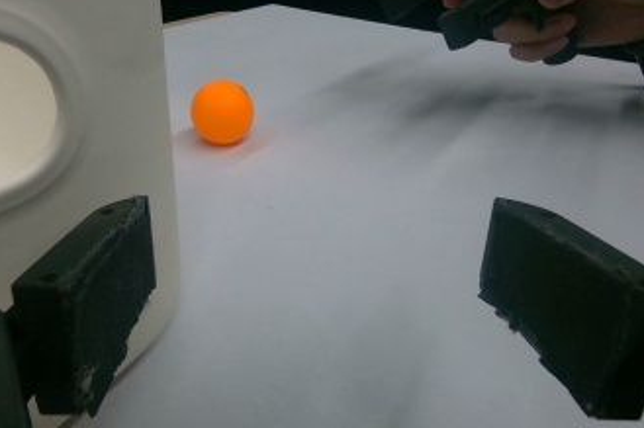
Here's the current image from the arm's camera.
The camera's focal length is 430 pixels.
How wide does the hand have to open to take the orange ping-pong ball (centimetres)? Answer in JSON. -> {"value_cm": 3.7}
